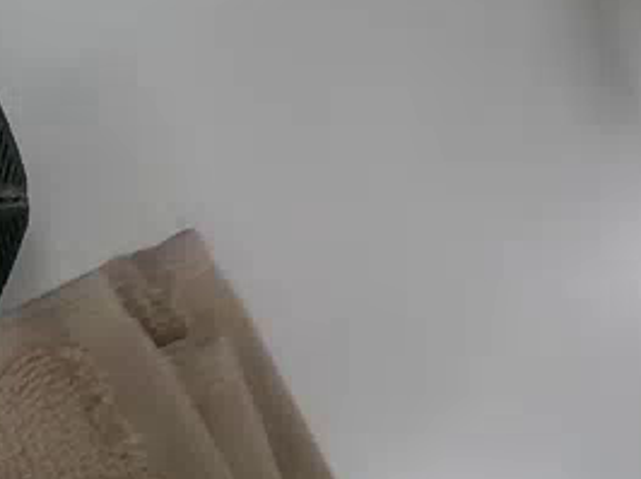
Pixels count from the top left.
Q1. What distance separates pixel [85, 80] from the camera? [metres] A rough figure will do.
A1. ~0.24 m.

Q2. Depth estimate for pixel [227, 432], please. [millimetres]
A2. ~243 mm.

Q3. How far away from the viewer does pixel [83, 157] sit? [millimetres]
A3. ~241 mm.

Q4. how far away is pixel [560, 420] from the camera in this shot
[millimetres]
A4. ~363 mm.

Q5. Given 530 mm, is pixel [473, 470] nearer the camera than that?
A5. Yes.

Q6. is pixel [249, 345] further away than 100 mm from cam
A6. Yes.

